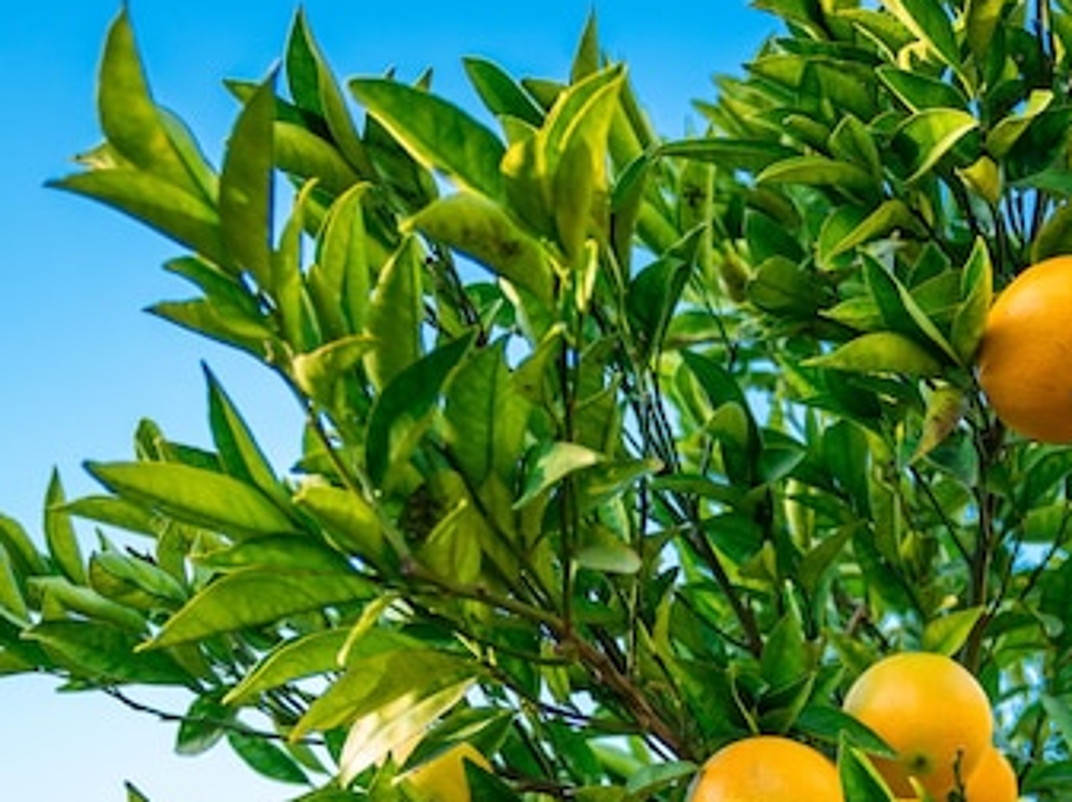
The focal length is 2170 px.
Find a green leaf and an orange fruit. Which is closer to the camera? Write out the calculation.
Green leaf: at (262, 603), depth ≈ 77.4 cm
Orange fruit: at (1070, 351), depth ≈ 86.8 cm
Depths: 77.4 < 86.8
Answer: green leaf
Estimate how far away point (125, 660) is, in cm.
95.2
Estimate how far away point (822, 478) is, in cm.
107.3
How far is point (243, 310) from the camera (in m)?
0.787
